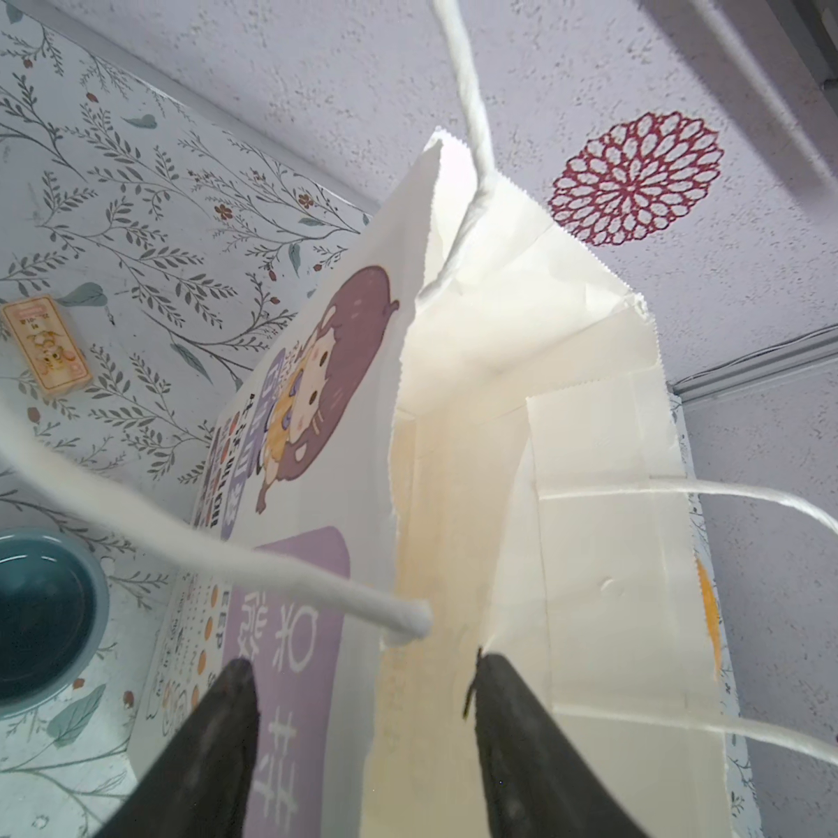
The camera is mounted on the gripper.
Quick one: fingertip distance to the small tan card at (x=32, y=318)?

31.7cm

